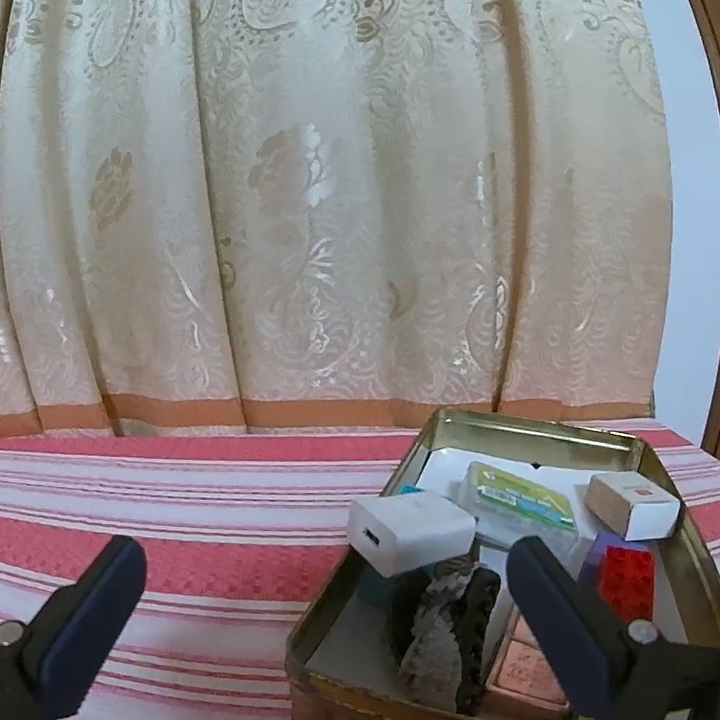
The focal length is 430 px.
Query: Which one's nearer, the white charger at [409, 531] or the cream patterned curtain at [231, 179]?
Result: The white charger.
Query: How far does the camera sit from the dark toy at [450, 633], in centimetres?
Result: Roughly 15.6 cm.
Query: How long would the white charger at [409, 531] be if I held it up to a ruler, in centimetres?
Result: Roughly 5.9 cm.
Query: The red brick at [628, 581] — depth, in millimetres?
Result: Roughly 170 mm.
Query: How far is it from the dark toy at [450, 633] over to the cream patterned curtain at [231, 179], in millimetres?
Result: Roughly 399 mm.
